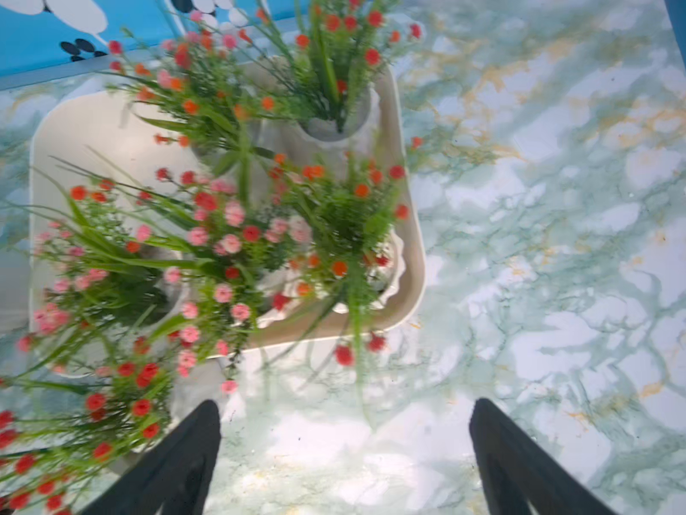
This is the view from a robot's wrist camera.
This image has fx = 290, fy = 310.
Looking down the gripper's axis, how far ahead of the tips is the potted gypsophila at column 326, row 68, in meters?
Roughly 0.175 m
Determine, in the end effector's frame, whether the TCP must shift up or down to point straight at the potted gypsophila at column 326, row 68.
Up
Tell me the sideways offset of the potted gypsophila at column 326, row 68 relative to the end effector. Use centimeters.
1.0 cm left
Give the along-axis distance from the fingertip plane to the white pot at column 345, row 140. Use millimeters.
Roughly 214 mm
